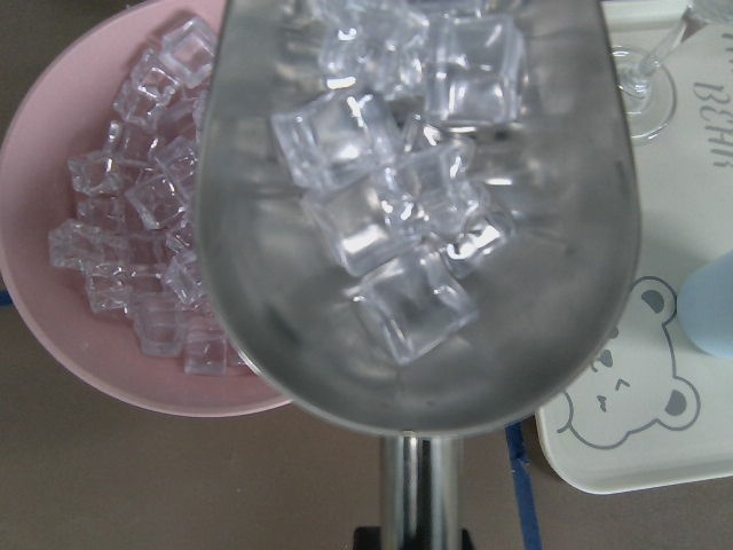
(1) For a two-finger grasp, how wide is the ice at (410, 303)? Use cm. Tell me briefly.
Solution: Somewhere near 2.6 cm.
